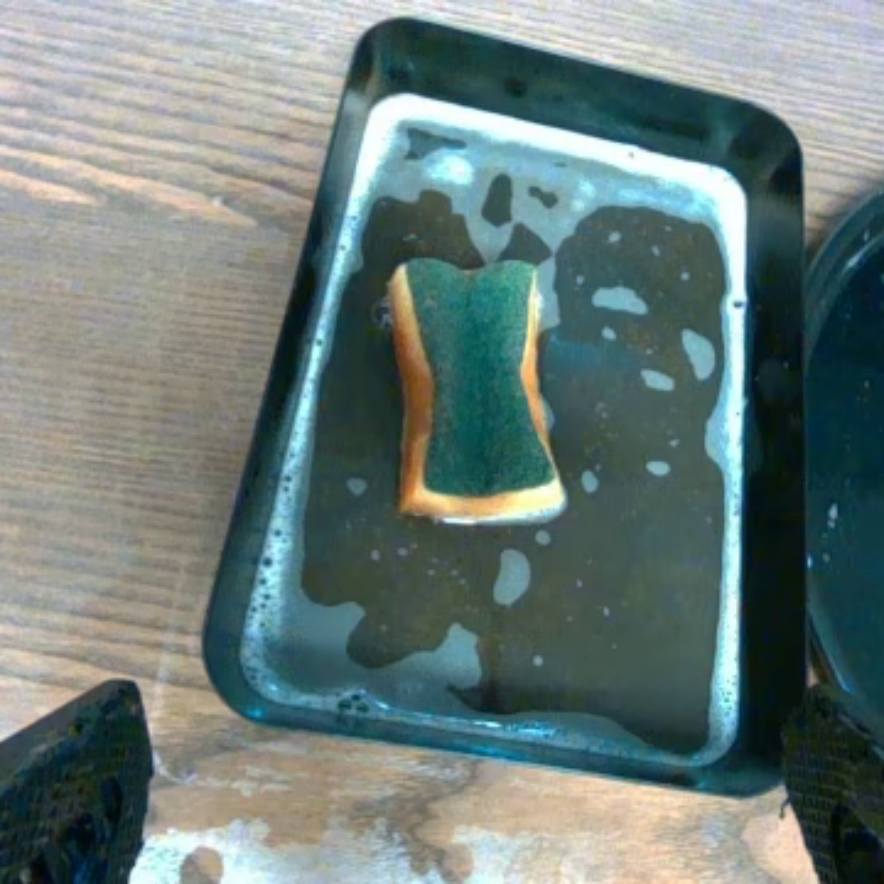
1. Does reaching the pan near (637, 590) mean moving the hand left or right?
right
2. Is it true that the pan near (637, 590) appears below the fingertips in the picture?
no
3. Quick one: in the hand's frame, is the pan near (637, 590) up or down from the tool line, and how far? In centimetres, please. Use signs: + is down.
10.2
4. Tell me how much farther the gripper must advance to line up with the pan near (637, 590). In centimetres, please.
16.5
